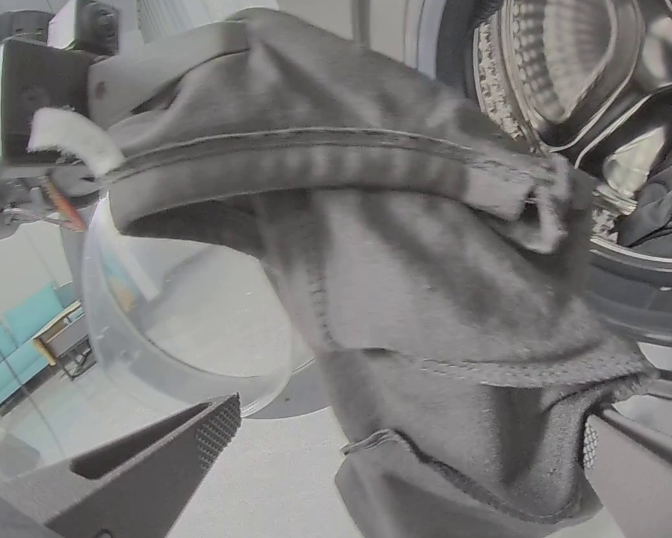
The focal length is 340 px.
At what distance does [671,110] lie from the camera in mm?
265

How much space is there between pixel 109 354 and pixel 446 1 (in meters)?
0.464

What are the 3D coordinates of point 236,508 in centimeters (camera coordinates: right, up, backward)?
(-22.9, -52.2, -65.3)

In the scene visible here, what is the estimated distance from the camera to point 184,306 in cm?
39.8

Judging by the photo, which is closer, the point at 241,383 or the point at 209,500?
the point at 241,383

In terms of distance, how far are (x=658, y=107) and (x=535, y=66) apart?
197 millimetres

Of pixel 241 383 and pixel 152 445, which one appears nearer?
pixel 152 445

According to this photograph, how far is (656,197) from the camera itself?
286mm

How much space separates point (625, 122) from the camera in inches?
12.98

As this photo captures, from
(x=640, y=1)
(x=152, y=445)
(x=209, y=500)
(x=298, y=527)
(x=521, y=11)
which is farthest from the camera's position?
(x=209, y=500)

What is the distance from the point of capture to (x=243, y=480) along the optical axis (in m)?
0.720

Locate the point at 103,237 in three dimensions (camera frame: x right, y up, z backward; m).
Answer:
(-0.254, 0.028, -0.333)

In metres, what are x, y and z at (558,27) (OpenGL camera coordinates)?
(0.308, 0.341, -0.335)

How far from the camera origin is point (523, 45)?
1.304 ft

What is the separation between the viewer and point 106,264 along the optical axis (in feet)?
1.140

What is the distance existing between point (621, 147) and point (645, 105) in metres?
0.081

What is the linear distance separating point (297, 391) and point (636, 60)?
60.4 centimetres

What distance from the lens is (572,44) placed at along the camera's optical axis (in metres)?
0.330

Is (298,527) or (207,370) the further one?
(298,527)

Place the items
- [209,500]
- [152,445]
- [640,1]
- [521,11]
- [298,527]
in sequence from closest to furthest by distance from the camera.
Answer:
[152,445] → [640,1] → [521,11] → [298,527] → [209,500]

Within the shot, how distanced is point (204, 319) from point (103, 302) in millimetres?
120

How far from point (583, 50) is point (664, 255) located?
0.979 ft

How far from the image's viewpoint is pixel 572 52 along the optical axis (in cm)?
33.8
